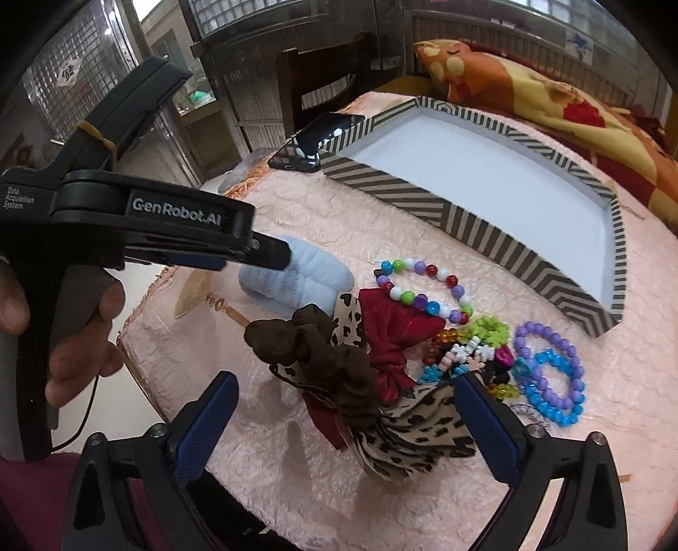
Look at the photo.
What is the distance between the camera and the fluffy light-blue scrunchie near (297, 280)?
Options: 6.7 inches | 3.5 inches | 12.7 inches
6.7 inches
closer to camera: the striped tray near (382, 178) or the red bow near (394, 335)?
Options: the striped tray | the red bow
the red bow
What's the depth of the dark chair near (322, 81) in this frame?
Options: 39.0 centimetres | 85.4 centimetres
39.0 centimetres
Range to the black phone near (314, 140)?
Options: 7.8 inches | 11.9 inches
11.9 inches
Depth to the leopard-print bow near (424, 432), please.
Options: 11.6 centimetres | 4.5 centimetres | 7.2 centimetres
11.6 centimetres
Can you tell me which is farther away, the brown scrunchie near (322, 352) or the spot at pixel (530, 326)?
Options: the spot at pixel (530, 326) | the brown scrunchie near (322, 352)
the spot at pixel (530, 326)
